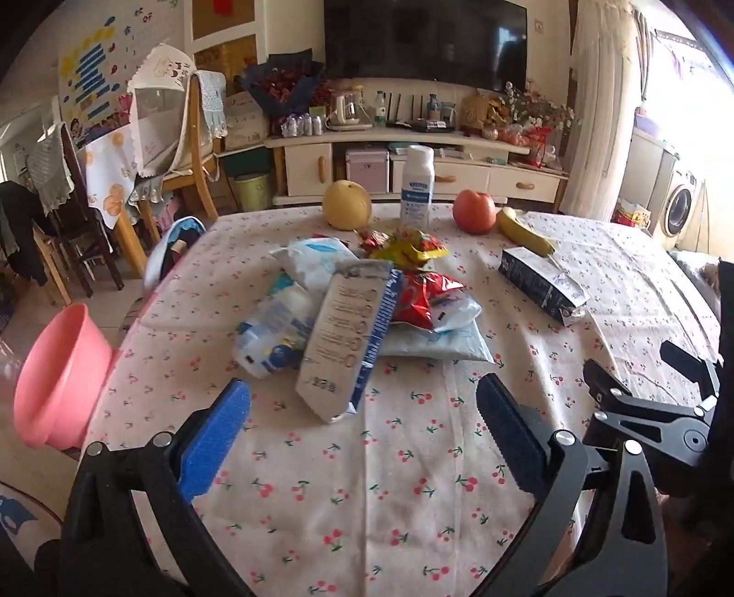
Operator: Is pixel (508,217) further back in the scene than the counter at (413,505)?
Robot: yep
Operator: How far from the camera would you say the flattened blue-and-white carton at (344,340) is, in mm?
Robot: 212 mm
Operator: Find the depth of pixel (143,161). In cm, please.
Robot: 86.3 cm
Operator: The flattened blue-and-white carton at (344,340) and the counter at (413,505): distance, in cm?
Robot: 13.5 cm
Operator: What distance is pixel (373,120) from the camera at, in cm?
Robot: 124.1 cm
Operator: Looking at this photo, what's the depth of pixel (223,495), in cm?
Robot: 15.4 cm
